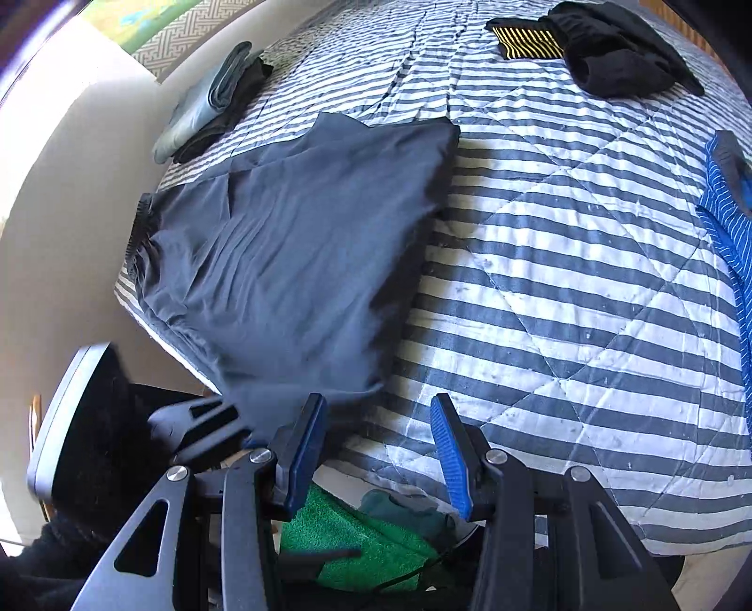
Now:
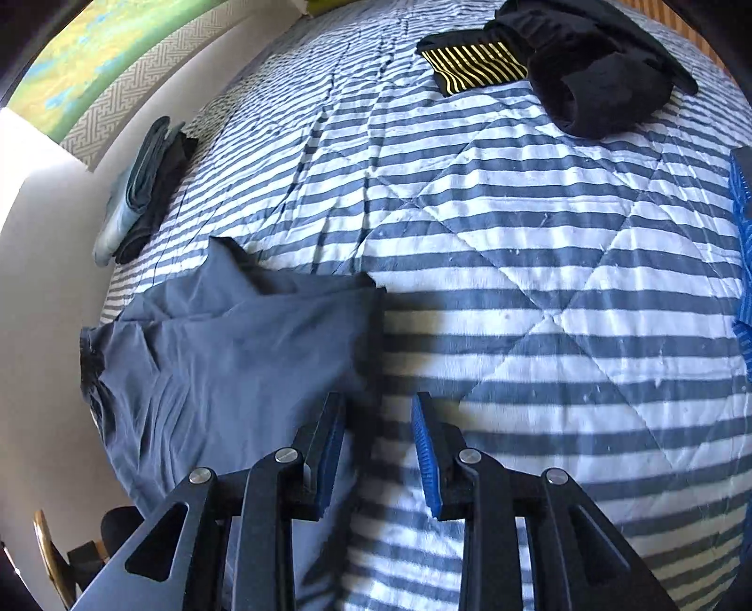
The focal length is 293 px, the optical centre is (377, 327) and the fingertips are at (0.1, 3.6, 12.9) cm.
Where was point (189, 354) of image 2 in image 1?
[279, 185]
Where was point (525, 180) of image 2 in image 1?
[553, 109]
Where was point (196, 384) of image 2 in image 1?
[283, 204]
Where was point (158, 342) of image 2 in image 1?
[242, 186]
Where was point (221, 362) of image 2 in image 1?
[320, 178]
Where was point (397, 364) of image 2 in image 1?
[466, 181]
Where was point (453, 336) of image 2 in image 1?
[505, 171]
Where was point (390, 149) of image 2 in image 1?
[465, 81]
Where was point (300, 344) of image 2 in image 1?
[404, 147]
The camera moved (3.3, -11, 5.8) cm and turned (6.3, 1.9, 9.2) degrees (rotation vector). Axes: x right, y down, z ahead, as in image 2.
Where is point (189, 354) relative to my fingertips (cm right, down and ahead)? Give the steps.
Same point in image 1: (279, 185)
Lens distortion: too large to triangulate
Depth ≈ 19.3 cm
Right of the camera ≈ -14.6 cm
Down from the camera ≈ 2.1 cm
Offset = (right, down, depth) - fingertips = (-14.6, 2.1, 19.3) - (0.1, 3.6, 12.9) = (-14.7, -1.5, 6.4) cm
Between the fingers? no
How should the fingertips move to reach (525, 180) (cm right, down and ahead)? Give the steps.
Same point in image 1: (553, 109)
Lens distortion: too large to triangulate
Depth ≈ 13.2 cm
Right of the camera ≈ 8.2 cm
Down from the camera ≈ -8.1 cm
Offset = (right, down, depth) - fingertips = (8.2, -8.1, 13.2) - (0.1, 3.6, 12.9) = (8.1, -11.7, 0.3) cm
Between the fingers? no
